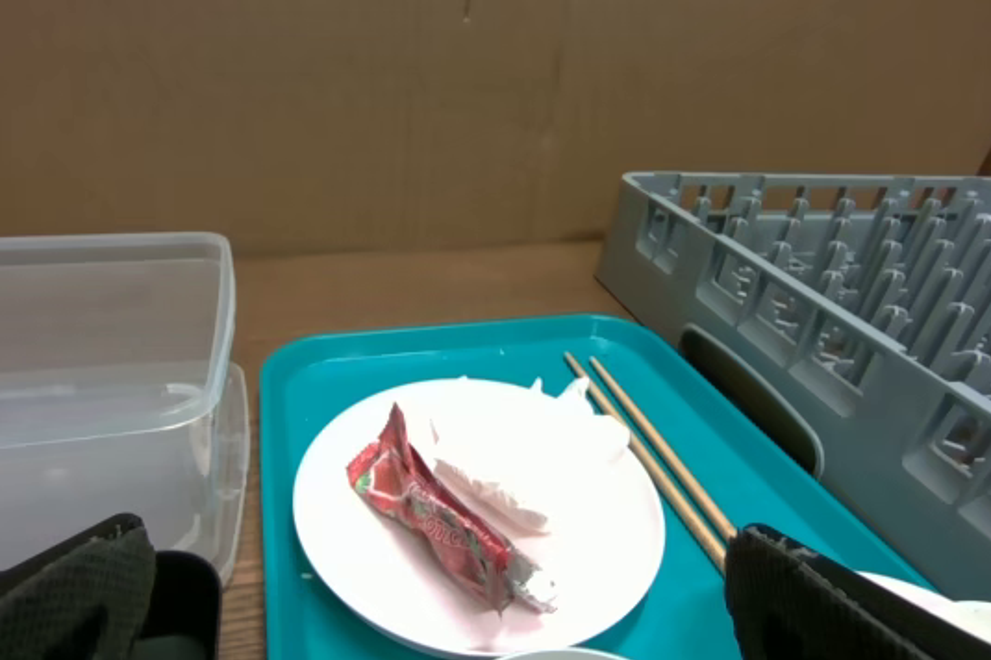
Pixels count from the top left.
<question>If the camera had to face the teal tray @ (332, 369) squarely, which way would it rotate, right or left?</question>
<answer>left</answer>
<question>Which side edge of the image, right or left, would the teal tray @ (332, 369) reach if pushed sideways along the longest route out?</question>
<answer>right</answer>
